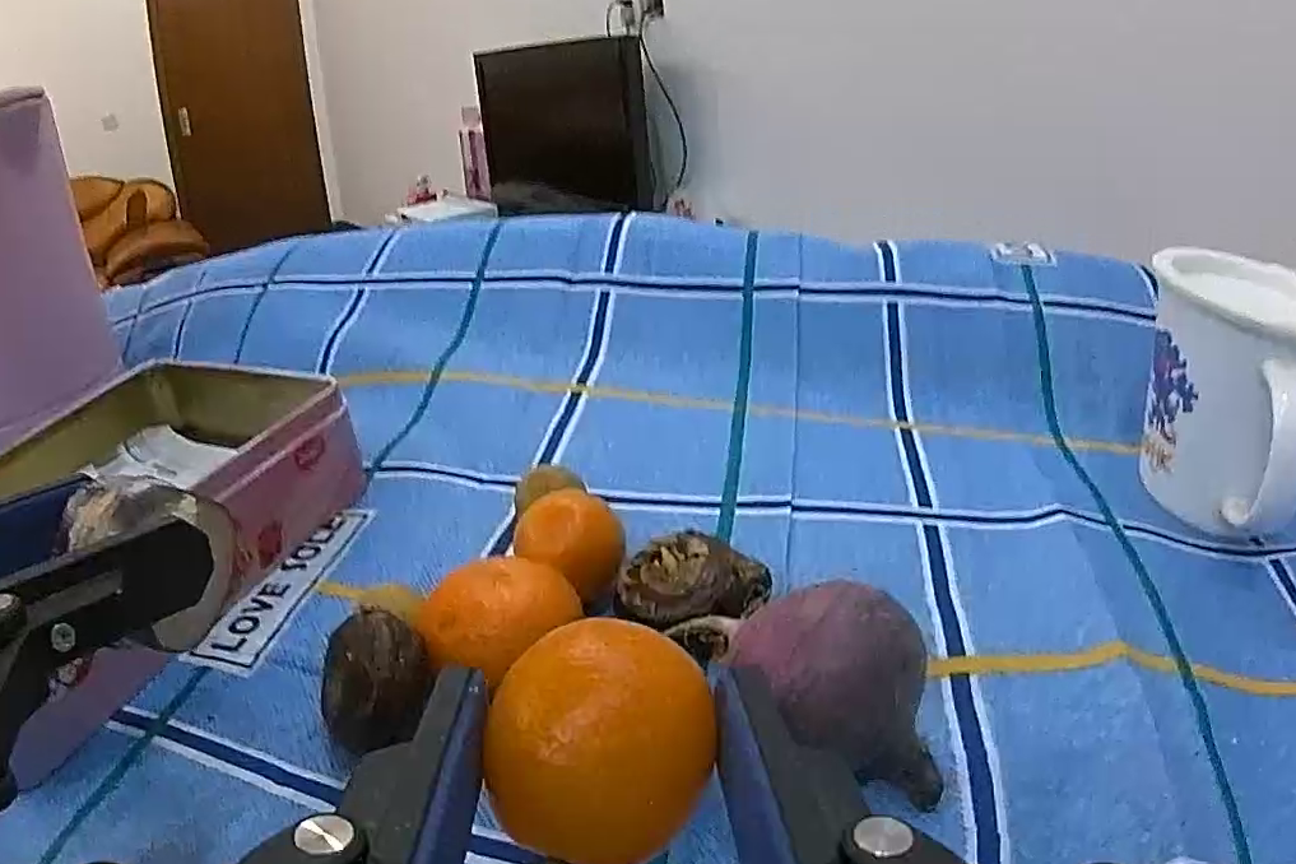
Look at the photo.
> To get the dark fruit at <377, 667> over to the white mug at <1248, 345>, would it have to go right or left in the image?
right
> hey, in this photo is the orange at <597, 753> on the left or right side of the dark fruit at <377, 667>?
right
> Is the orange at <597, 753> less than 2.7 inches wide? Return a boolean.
true
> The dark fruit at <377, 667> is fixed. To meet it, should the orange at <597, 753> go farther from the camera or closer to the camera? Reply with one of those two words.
farther
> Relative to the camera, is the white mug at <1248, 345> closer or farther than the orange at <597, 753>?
farther
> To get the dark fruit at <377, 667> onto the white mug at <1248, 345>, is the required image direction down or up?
up
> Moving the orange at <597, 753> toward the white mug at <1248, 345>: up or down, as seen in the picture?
up
